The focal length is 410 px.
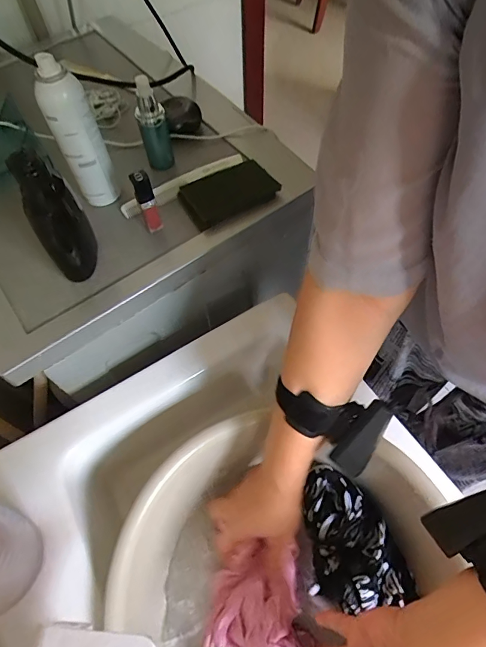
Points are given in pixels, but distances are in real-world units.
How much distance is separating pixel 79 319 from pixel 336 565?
37.1cm

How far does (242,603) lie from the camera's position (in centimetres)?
41.7

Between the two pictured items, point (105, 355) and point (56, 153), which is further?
point (56, 153)

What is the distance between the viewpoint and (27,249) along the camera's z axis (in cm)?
47.9

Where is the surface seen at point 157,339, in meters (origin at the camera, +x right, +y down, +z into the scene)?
(-0.112, 0.021, 0.536)

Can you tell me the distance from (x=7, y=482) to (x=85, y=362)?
0.478ft

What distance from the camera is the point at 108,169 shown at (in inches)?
19.07

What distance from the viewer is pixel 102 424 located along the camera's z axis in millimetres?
459

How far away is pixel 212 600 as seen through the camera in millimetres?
440

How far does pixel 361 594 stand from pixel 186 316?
0.363 meters

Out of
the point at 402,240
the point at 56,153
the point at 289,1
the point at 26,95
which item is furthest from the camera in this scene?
the point at 289,1

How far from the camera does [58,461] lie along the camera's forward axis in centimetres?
44.4

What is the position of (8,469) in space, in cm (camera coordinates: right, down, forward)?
(-24.9, 15.5, 43.3)

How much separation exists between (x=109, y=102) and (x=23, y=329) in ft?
1.221

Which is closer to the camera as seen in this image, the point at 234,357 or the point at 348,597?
the point at 348,597

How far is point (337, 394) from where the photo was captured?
357mm

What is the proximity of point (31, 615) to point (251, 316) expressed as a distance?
1.212 feet

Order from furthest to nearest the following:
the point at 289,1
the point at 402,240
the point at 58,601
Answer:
the point at 289,1 → the point at 58,601 → the point at 402,240

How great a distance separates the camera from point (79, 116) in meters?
0.427

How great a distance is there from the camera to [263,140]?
22.90 inches

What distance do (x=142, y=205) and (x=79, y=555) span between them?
0.361 meters

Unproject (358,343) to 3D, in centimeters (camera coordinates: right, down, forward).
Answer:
(9.3, 1.6, 32.9)

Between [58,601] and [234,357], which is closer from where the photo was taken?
[58,601]
